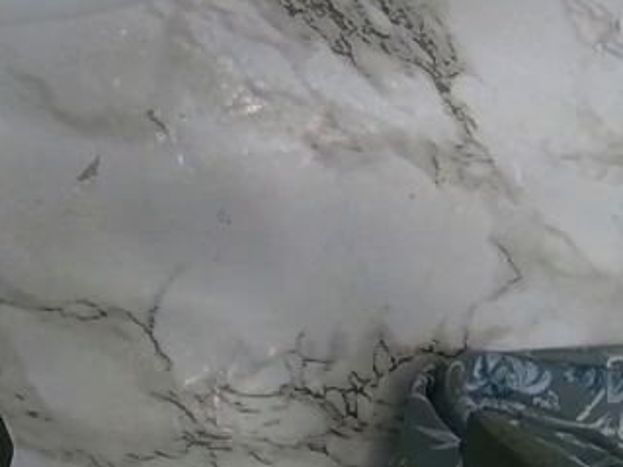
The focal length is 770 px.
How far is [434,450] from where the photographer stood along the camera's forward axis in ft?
0.646

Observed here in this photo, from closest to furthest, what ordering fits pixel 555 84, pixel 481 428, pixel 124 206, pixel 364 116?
pixel 481 428 → pixel 124 206 → pixel 364 116 → pixel 555 84

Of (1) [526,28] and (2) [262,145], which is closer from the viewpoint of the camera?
(2) [262,145]

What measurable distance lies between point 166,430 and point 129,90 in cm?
8.6

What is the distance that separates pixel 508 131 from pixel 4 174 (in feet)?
0.439

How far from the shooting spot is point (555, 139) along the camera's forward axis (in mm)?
228

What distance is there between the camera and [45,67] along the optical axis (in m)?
0.171

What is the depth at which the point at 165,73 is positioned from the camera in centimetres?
18.2

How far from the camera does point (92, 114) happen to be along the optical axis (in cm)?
17.7

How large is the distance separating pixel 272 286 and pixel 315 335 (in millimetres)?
19

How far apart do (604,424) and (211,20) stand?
0.167 m

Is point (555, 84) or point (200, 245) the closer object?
point (200, 245)

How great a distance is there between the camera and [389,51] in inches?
7.99

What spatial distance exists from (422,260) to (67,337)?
0.324 feet

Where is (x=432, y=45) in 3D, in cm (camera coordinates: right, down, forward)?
(3.1, -4.8, 20.7)

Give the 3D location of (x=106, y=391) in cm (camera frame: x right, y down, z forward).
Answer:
(-5.2, 4.0, 18.9)

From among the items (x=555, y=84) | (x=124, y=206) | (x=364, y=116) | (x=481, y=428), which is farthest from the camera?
(x=555, y=84)

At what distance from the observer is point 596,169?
0.773 ft

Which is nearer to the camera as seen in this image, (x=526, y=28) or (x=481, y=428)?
(x=481, y=428)

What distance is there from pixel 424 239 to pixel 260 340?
54mm

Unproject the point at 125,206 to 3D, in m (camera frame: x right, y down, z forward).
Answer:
(-0.044, -0.006, 0.183)

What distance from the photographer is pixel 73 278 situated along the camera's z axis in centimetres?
18.1

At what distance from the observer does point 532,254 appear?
0.763ft
